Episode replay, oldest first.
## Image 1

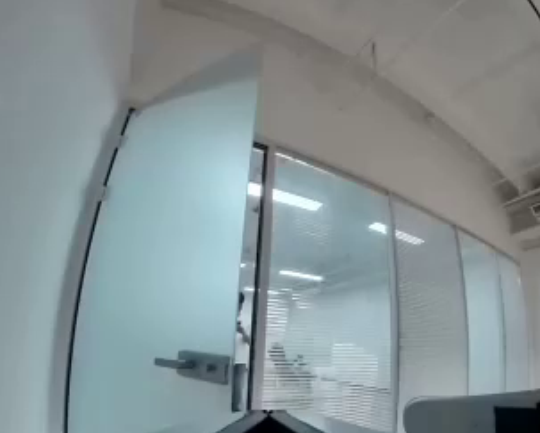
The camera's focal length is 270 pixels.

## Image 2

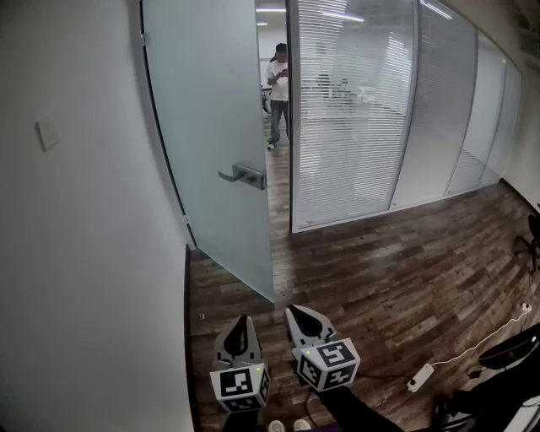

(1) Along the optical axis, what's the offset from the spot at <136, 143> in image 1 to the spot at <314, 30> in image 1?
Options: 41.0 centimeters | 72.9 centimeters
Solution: 72.9 centimeters
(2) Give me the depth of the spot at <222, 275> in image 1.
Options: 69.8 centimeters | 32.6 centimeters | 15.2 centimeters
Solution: 69.8 centimeters
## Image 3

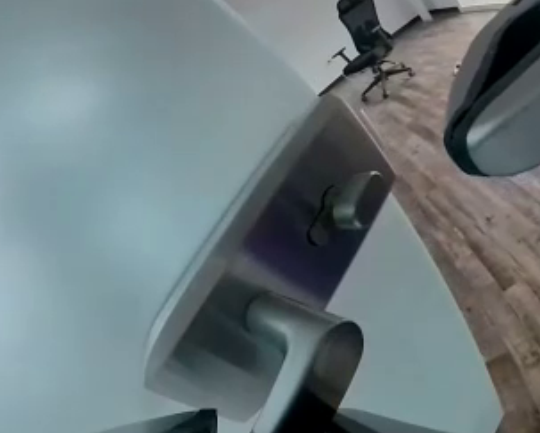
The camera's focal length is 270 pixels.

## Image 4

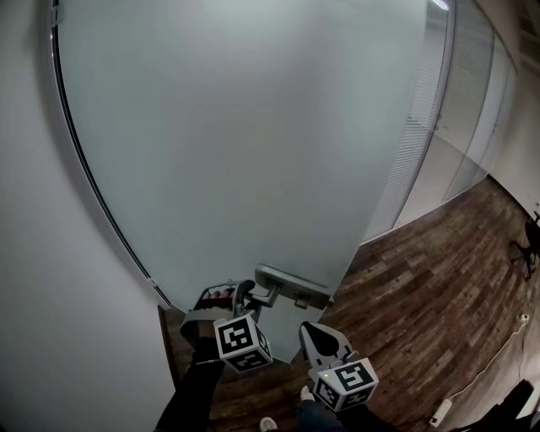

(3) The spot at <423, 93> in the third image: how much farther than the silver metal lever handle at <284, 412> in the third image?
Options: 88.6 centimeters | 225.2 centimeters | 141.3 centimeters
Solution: 225.2 centimeters
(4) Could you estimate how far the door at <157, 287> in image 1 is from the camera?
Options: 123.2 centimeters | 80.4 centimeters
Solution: 80.4 centimeters
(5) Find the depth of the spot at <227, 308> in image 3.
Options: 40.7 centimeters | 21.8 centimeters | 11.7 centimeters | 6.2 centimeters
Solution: 11.7 centimeters
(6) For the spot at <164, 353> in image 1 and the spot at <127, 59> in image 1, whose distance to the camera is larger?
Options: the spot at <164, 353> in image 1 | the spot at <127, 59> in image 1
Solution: the spot at <127, 59> in image 1
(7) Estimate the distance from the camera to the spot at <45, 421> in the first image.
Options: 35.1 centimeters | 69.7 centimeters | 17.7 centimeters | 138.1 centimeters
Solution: 69.7 centimeters
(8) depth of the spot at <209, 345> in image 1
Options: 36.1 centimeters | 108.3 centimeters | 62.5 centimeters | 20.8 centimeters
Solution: 62.5 centimeters
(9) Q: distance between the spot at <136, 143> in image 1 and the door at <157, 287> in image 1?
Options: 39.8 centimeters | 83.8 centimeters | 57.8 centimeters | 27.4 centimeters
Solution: 83.8 centimeters
